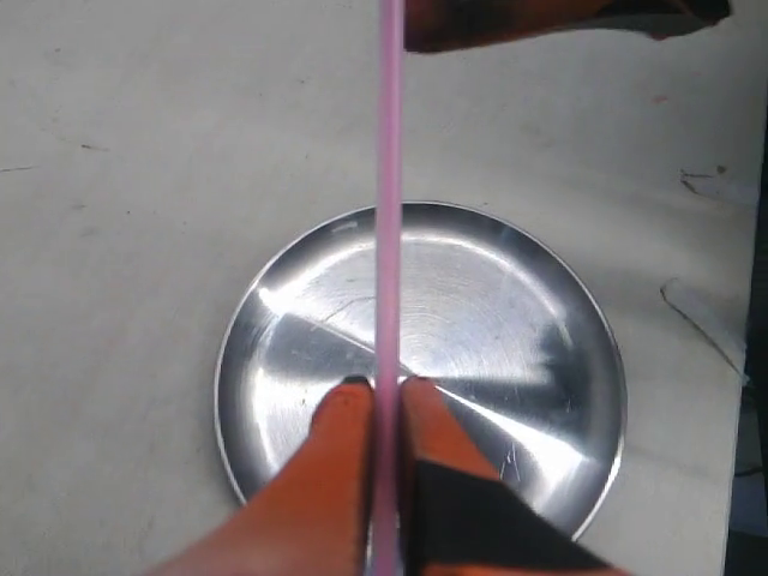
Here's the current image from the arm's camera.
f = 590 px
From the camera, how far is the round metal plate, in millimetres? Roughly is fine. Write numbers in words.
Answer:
Four hundred five millimetres.
